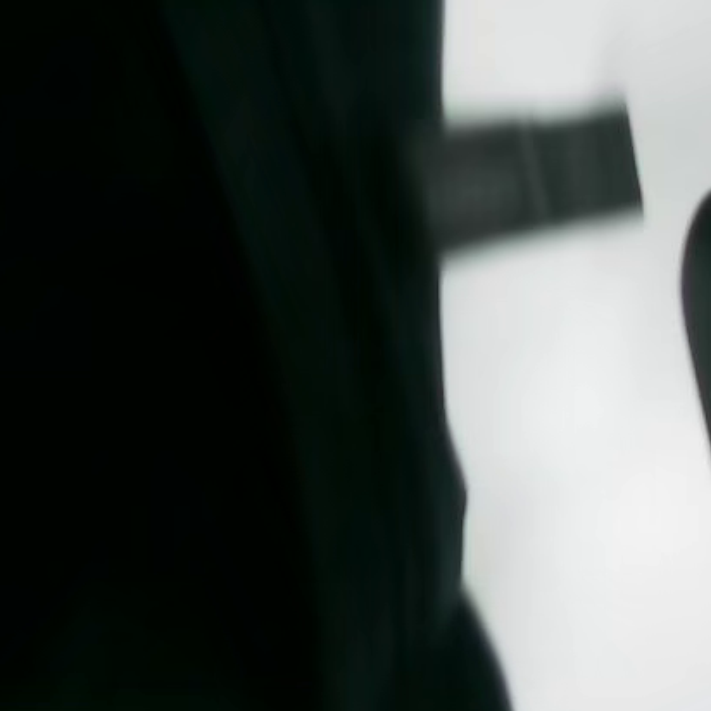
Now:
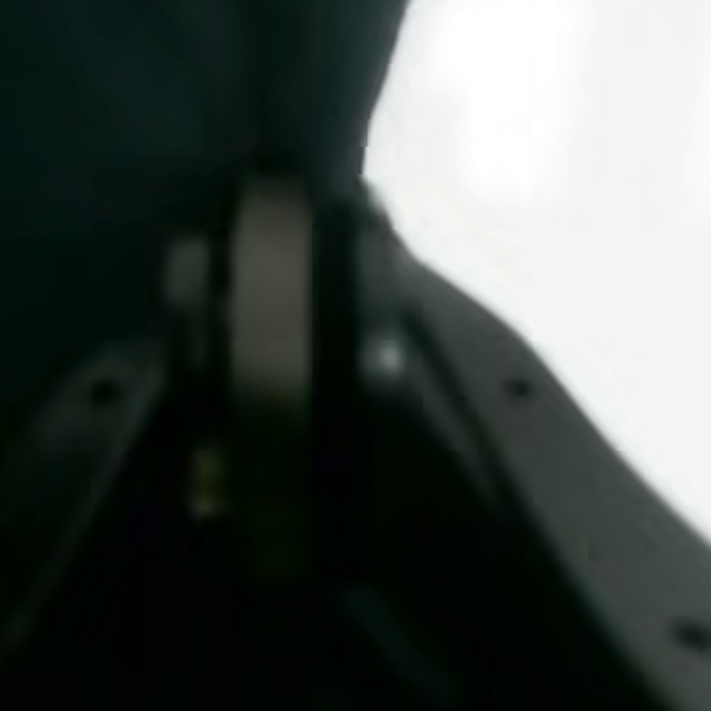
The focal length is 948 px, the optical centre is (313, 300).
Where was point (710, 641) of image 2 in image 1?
on the gripper
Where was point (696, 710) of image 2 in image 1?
on the gripper
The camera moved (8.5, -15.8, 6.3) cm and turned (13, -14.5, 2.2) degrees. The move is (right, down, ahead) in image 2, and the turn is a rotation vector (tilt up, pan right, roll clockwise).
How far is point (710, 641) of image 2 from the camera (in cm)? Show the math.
Match in image 1: it moves with the camera, so can't triangulate
Depth by eye: about 5.7 cm
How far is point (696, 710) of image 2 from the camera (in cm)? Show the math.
Match in image 1: it moves with the camera, so can't triangulate
Depth by eye: about 5.1 cm
